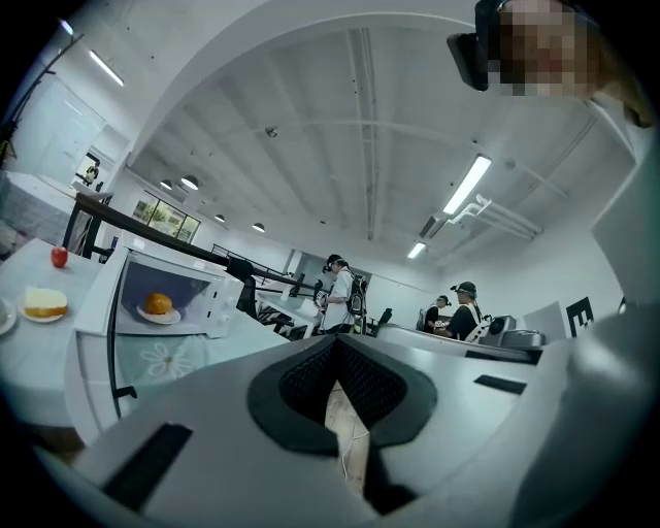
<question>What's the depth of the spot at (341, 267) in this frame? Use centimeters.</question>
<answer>Close to 167.0cm.</answer>
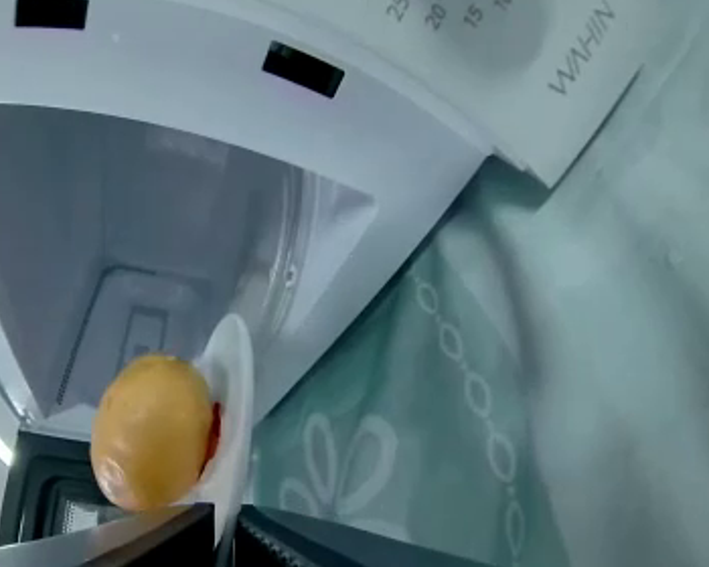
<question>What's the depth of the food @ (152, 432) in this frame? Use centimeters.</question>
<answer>Close to 10.5cm.</answer>
